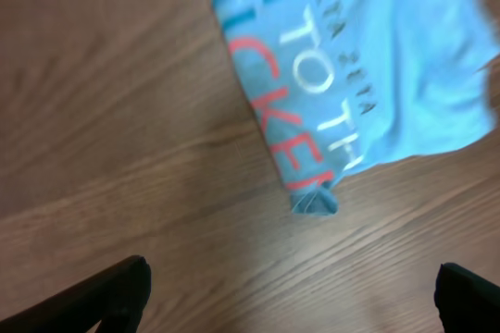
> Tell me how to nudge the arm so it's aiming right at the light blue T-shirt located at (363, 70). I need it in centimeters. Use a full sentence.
To center the light blue T-shirt located at (363, 70) on the tool axis, the gripper moves 6.0 centimeters to the right and 3.2 centimeters up.
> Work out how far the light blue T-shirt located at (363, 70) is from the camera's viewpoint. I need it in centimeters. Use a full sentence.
The camera sees the light blue T-shirt located at (363, 70) at a depth of 26.8 centimeters.
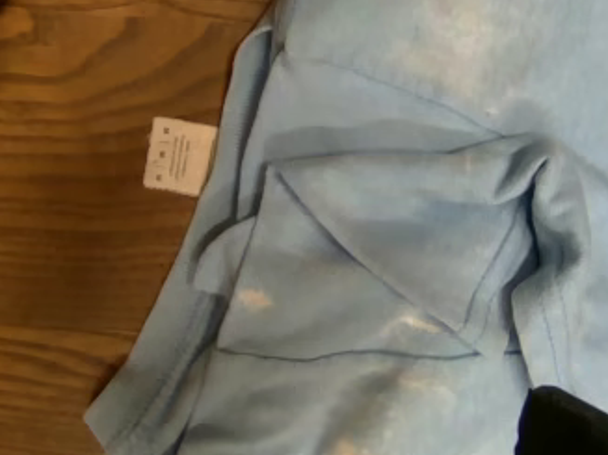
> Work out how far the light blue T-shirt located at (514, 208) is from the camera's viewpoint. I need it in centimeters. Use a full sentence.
The camera sees the light blue T-shirt located at (514, 208) at a depth of 20.2 centimeters.
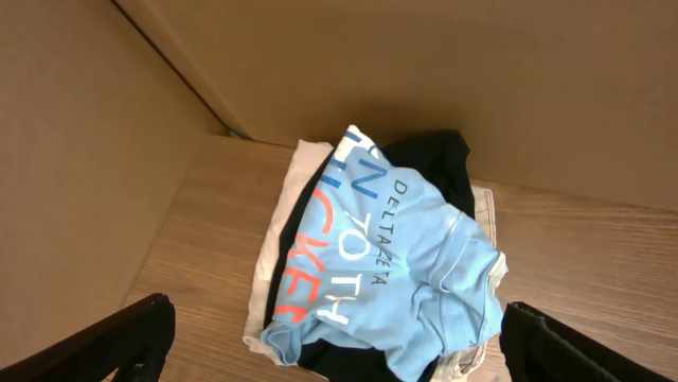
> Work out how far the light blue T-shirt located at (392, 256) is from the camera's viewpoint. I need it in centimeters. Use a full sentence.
The camera sees the light blue T-shirt located at (392, 256) at a depth of 35.0 centimeters.
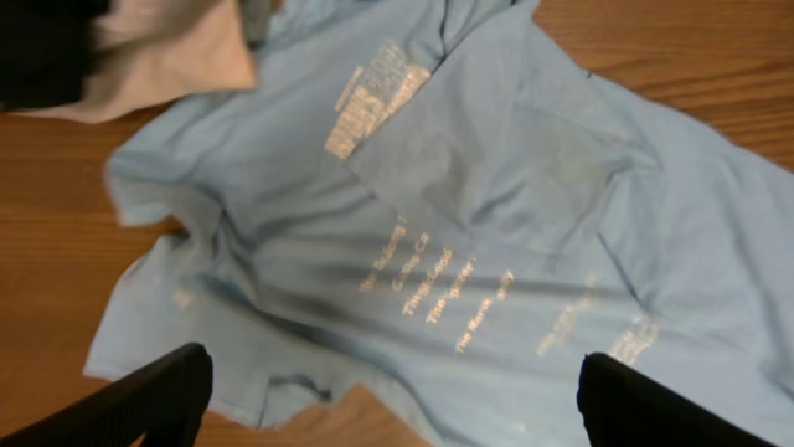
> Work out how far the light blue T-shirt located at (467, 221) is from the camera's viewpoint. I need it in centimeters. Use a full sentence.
The camera sees the light blue T-shirt located at (467, 221) at a depth of 30.8 centimeters.
